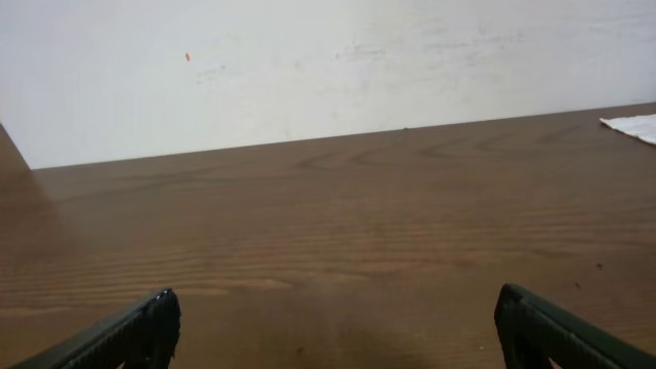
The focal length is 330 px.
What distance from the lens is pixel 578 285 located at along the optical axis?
29.1cm

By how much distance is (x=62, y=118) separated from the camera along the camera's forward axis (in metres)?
0.573

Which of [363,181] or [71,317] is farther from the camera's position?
[363,181]

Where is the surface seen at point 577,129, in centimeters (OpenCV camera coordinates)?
(41.6, -9.3, 55.5)

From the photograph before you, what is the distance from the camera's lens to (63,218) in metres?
0.465

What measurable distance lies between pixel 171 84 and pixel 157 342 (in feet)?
1.840

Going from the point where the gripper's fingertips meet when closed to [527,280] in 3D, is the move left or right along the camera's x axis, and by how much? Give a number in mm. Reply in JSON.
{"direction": "right", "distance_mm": 181}

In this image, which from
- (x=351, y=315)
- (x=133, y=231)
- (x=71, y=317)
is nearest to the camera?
(x=351, y=315)

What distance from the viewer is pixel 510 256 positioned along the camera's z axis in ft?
1.076

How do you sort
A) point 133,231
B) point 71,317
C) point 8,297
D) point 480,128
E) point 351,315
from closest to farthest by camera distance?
point 351,315 → point 71,317 → point 8,297 → point 133,231 → point 480,128

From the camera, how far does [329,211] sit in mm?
420

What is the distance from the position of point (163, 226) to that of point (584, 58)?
2.381ft

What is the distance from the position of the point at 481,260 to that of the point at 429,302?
0.076 metres

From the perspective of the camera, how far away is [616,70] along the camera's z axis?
1.921 feet

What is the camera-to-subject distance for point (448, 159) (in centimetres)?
50.7

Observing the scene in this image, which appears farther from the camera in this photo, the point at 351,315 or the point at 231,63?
the point at 231,63

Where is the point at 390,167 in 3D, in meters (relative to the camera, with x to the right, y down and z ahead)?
(0.089, -0.026, 0.502)

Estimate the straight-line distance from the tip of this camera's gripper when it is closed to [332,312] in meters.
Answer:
0.211

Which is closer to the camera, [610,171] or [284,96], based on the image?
[610,171]

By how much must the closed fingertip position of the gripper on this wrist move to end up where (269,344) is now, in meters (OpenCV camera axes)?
(-0.049, 0.096, 0.174)

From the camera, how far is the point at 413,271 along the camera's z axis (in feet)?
1.061

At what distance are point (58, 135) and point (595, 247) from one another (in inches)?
31.76

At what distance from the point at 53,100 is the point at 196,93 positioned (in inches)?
9.46

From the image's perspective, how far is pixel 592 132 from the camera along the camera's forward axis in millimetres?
539

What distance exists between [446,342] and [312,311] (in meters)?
0.113

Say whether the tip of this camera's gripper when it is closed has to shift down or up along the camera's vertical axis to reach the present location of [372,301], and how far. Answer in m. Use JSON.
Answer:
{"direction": "down", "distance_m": 0.071}

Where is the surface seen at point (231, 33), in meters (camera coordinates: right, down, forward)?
(-0.157, -0.239, 0.521)
